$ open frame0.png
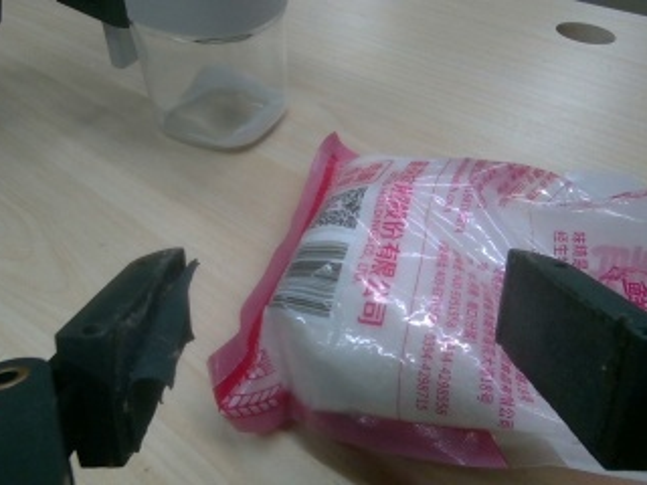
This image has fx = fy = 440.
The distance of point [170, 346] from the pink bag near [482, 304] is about 9.3cm.
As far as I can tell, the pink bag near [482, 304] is 13.5cm from the camera.
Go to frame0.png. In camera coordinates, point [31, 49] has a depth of 34.4cm.
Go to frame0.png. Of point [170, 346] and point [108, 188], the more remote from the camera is point [108, 188].
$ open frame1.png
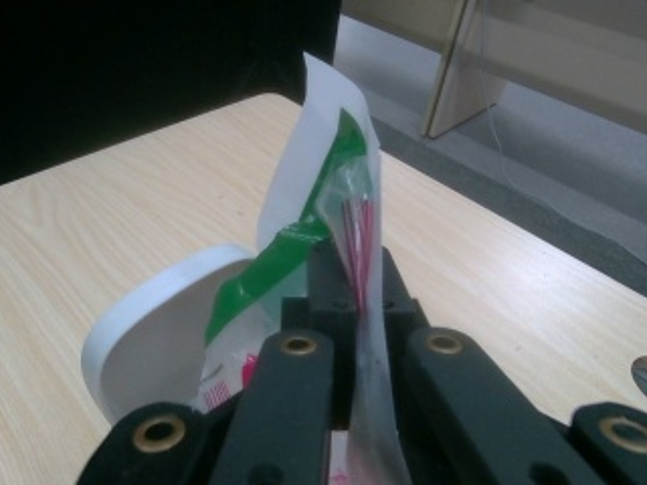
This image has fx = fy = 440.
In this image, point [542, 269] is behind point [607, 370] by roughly 7.3cm.
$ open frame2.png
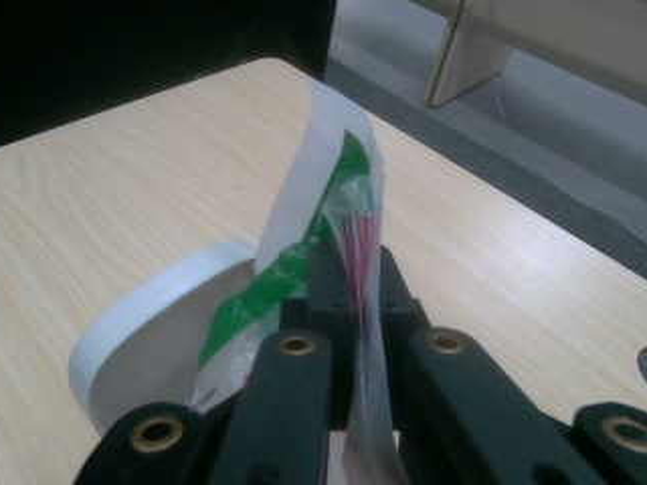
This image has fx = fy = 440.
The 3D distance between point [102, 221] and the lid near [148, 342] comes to 28.4cm.
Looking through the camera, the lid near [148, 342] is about 12.0cm away.
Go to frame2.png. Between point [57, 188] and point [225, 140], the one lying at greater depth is point [225, 140].
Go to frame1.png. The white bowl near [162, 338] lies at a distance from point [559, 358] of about 31.8cm.
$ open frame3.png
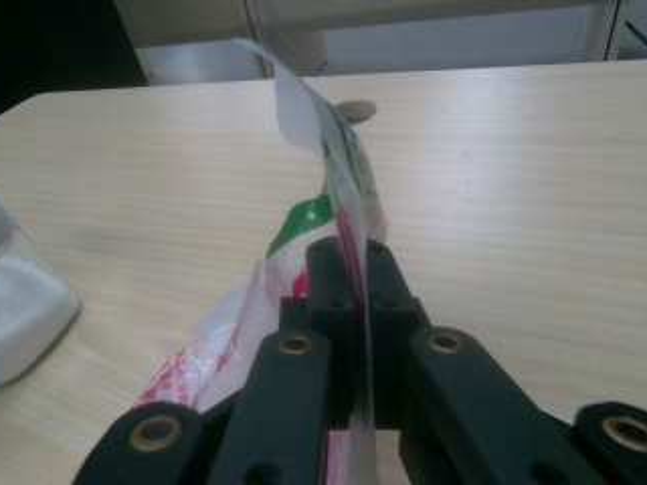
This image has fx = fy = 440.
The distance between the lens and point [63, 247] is 32.9cm.
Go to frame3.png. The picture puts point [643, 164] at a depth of 27.5cm.
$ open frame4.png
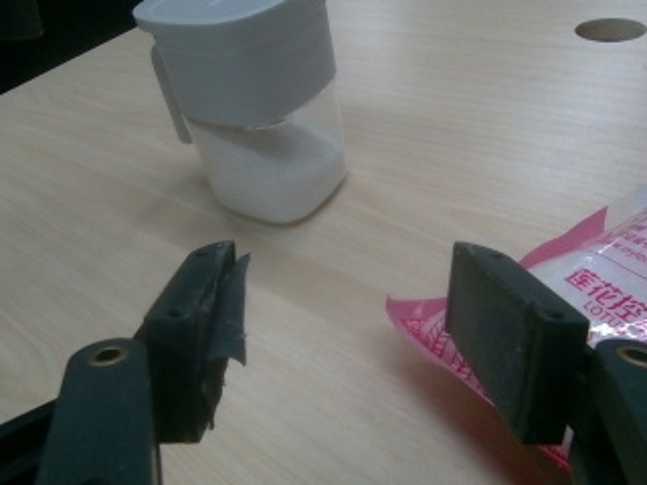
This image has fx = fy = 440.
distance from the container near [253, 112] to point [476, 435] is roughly 16.1cm
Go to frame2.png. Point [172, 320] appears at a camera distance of 12.3cm.
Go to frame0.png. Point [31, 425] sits 5.1cm from the camera.
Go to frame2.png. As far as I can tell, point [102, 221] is 36.3cm from the camera.
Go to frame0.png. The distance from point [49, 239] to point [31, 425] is 18.7cm.
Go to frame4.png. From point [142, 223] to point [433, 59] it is 27.3cm.
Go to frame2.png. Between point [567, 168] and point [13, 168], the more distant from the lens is point [567, 168].
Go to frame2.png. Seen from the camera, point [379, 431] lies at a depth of 7.6cm.
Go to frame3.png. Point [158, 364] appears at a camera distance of 23.0cm.
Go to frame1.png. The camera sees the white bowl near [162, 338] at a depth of 14.2cm.
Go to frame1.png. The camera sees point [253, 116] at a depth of 56.9cm.
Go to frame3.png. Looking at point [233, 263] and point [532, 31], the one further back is point [532, 31].
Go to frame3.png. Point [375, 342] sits 7.9cm from the camera.
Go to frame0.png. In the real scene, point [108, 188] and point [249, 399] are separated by 15.6cm, point to point.
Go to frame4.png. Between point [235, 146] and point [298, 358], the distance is 10.9cm.
